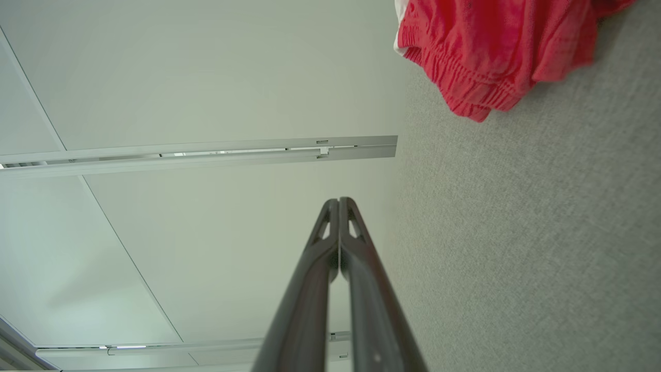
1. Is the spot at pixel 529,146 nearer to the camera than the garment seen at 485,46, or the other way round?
The garment seen at 485,46 is closer.
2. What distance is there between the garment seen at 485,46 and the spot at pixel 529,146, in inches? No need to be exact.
Looks like 3 inches.
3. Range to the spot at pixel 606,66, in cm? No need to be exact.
11 centimetres, roughly.
